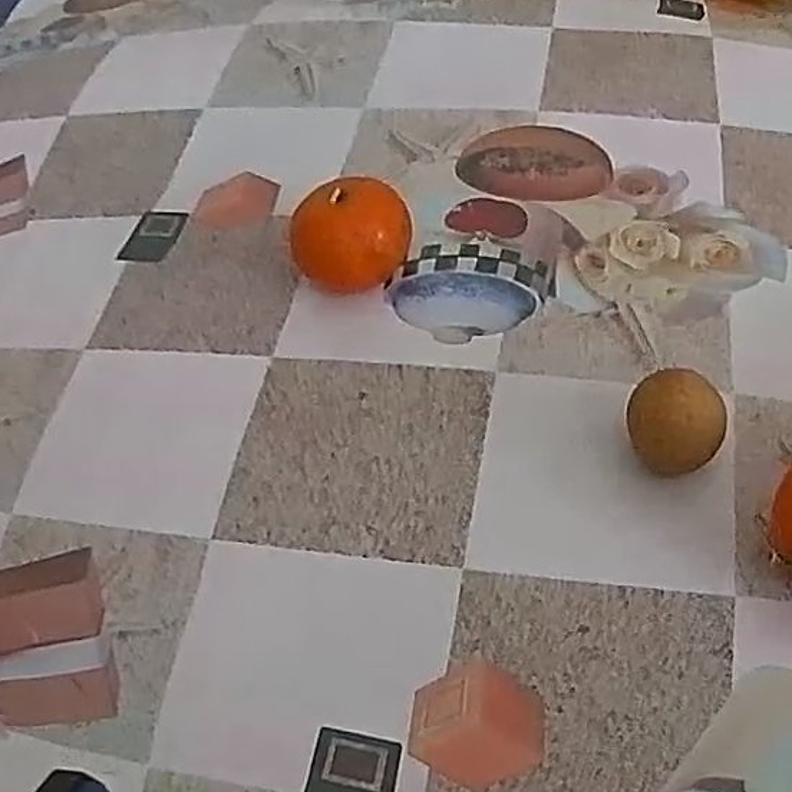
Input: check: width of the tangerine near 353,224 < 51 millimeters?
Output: Yes.
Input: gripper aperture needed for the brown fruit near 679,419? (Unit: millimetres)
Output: The brown fruit near 679,419: about 25 millimeters.
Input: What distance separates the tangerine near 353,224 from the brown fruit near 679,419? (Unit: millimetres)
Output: Straight line: 108 millimeters.
